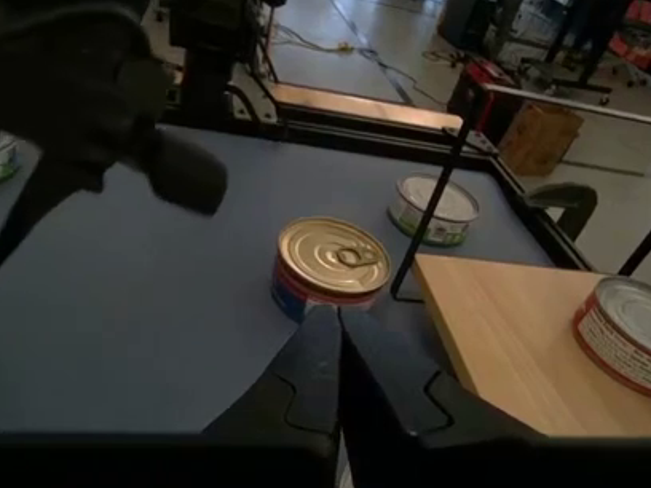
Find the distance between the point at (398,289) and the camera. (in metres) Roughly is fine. 0.43 meters.
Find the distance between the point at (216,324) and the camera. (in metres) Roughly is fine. 0.35 meters.
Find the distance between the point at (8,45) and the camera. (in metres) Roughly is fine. 0.16 meters.
